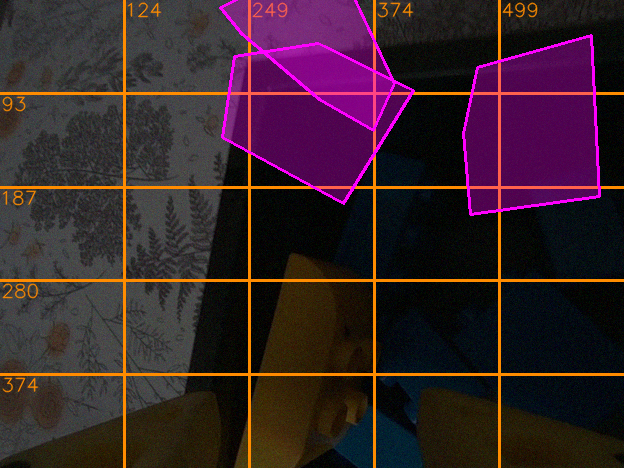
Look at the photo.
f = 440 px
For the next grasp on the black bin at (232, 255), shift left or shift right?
left
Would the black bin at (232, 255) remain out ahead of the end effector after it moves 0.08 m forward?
nope
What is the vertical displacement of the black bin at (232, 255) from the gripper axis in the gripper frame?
0.021 m up
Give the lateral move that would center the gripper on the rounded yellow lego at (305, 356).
0.003 m to the left
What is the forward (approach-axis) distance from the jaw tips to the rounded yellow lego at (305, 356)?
0.018 m
